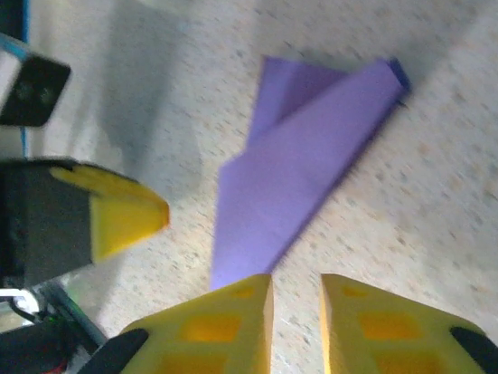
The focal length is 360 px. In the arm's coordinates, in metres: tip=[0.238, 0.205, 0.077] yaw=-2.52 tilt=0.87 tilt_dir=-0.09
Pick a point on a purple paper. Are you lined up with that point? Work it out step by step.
Purple paper: at (318, 115)
Going straight down, the gripper lands at: (405, 252)
Gap right in the image ≈ -0.037 m
Gap up in the image ≈ 0.060 m
Image right, in the arm's axes = (cos(yaw), sin(yaw)) = (cos(-2.52), sin(-2.52)) = (-0.813, -0.582)
Image up, in the arm's axes = (-sin(yaw), cos(yaw)) = (0.582, -0.813)
Move = gap right * image right + gap up * image up = -0.037 * (-0.813, -0.582) + 0.060 * (0.582, -0.813) = (0.065, -0.027) m
Target = tip + move = (0.238, 0.205) + (0.065, -0.027) = (0.303, 0.178) m
Length of the move = sqrt(0.065^2 + (-0.027)^2) = 0.070 m
Lined up (within 0.02 m)? 0.070 >= 0.02, so no
